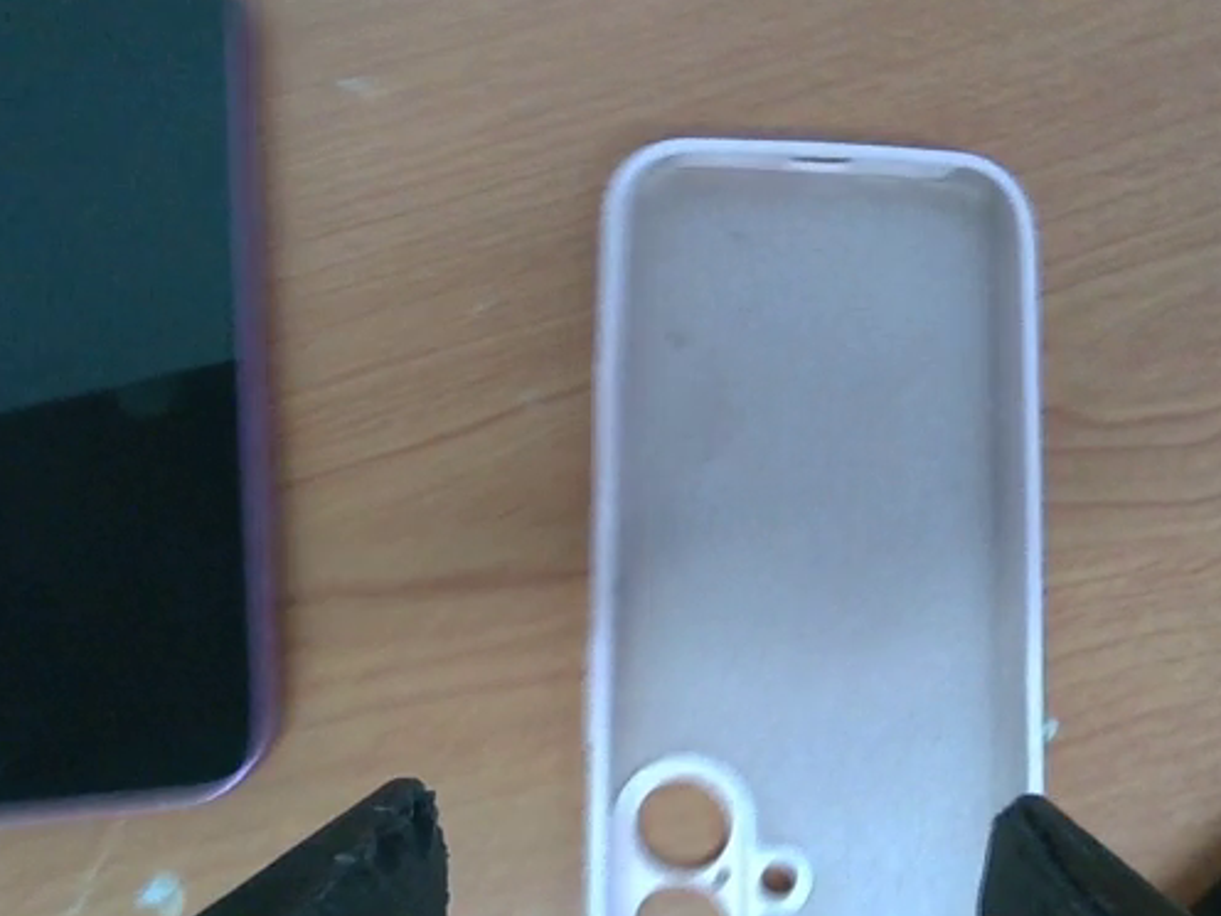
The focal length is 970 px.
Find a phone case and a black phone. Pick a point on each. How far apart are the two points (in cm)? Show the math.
Phone case: pixel (816, 641), depth: about 17.2 cm
Black phone: pixel (99, 651), depth: about 15.4 cm
Difference in the image plane: about 11.8 cm
Depth difference = 17.2 - 15.4 = 1.8 cm
Straight-line distance = sqrt(difference in the image plane^2 + depth difference^2) = sqrt(11.8^2 + 1.8^2) = 11.9 cm
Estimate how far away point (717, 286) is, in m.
0.176
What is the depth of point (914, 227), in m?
0.179
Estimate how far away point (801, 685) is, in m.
0.171
